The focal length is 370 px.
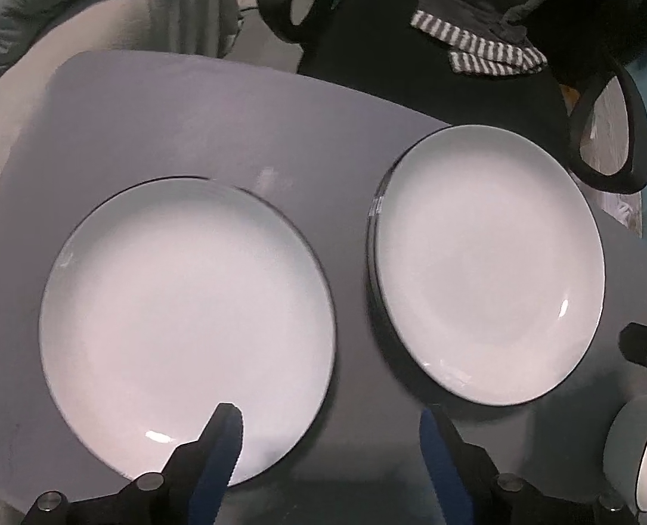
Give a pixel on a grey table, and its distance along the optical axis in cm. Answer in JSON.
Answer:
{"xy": [164, 105], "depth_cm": 21.5}

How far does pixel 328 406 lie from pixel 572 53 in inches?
32.42

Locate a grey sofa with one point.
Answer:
[141, 15]

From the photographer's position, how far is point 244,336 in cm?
19.6

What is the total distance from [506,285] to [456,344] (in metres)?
0.05

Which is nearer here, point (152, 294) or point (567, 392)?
point (152, 294)

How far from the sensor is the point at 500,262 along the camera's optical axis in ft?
0.71

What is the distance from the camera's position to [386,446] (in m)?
0.20

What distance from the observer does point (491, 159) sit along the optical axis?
205 mm

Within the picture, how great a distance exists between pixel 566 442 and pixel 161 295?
0.31 metres

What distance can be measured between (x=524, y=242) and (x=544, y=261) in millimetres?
20

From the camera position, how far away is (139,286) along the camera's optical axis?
192 mm

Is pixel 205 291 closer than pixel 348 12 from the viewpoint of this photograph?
Yes

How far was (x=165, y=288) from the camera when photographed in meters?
0.19

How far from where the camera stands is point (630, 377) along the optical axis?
0.750 ft

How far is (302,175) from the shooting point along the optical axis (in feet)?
0.72

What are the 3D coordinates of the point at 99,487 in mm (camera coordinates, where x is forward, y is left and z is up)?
(171, 151, -142)

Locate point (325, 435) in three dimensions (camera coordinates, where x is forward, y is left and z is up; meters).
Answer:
(0.196, -0.001, -0.101)

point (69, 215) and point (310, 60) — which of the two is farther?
point (310, 60)
